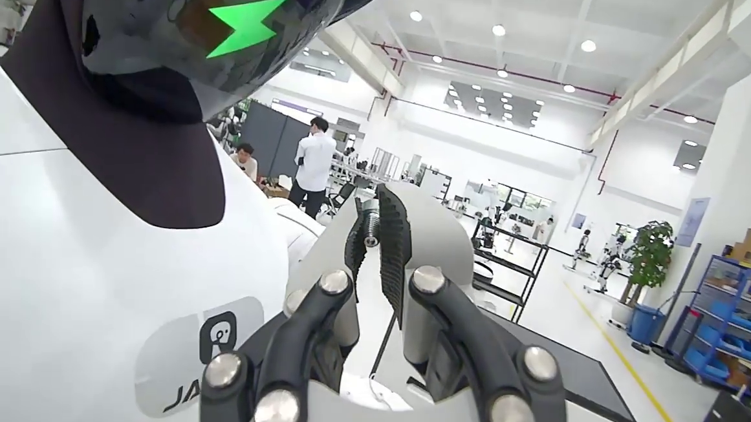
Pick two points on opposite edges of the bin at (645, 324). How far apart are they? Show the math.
Physical size ≈ 58.5 cm
Edge pixels: (639, 342), (651, 307)
Size in pixels = √((651 - 639)² + (342 - 307)²) = 37 px
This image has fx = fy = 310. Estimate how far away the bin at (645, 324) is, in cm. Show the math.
Distance from the camera = focal length · physical size / size in pixels = 310 · 58.5 / 37 = 490.1 cm
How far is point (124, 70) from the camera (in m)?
0.191
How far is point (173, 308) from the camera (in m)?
0.189
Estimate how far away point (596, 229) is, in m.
7.202
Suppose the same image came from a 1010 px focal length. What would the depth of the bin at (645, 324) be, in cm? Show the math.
Distance from the camera = focal length · physical size / size in pixels = 1010 · 58.5 / 37 = 1596.9 cm
